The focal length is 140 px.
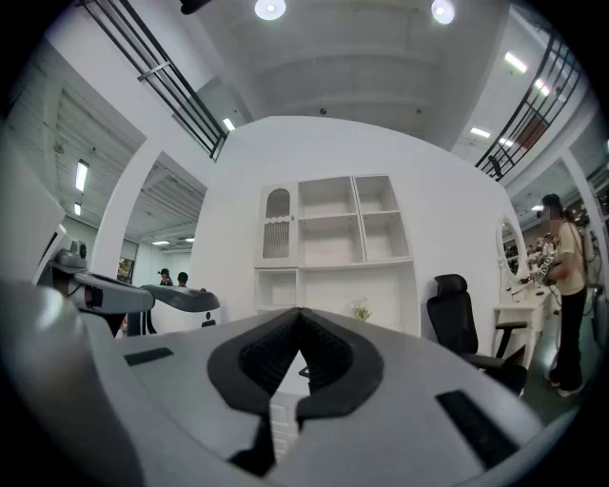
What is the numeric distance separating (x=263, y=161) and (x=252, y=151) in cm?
34.8

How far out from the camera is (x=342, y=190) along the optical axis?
1.127 meters

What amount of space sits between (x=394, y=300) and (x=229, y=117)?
17.435ft

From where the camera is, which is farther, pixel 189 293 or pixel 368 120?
pixel 368 120

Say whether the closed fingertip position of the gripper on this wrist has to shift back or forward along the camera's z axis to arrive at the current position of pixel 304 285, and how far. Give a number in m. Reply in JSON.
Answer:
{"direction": "forward", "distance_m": 0.876}

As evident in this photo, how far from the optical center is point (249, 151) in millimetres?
1759

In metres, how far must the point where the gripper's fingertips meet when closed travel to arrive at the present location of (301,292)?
0.830

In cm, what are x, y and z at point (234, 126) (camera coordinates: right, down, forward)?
(-201.7, -336.8, 336.9)

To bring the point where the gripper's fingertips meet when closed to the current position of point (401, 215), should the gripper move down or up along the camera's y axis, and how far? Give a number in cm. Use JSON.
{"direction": "up", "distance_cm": 21.8}

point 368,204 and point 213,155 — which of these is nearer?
point 368,204

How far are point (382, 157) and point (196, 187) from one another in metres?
2.471

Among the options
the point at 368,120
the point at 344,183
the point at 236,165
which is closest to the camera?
the point at 344,183

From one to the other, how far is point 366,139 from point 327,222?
1268 mm

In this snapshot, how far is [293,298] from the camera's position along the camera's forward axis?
41.54 inches

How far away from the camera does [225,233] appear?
138.6 centimetres

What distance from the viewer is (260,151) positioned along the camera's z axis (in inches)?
66.74

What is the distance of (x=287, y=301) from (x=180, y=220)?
12.311ft

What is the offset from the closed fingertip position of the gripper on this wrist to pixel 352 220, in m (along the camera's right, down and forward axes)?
(0.354, -0.197, 0.863)

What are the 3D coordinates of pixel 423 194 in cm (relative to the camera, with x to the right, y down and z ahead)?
(110.6, -42.3, 105.6)

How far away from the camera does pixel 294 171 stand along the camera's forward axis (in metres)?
1.427

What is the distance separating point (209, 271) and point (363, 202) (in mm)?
1606

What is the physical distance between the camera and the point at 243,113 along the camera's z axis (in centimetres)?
307.3

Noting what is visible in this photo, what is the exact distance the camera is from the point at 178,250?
13.045ft

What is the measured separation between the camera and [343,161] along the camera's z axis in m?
1.345

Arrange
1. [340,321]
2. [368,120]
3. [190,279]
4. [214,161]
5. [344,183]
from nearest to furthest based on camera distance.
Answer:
[340,321] → [344,183] → [190,279] → [214,161] → [368,120]

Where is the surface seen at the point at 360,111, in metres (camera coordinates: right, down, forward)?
(1.678, -3.783, 3.214)
